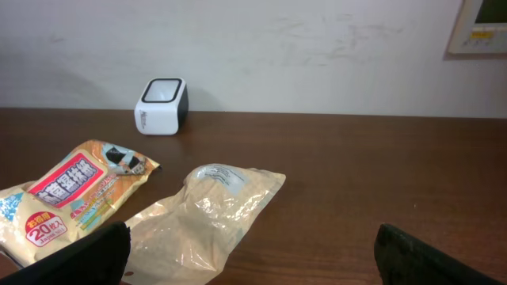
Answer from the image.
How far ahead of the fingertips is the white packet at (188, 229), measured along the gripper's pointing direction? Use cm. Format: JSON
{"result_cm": 14.8}
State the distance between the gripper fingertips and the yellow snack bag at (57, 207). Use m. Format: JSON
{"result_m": 0.311}
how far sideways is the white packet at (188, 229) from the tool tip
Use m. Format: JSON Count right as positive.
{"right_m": -0.071}
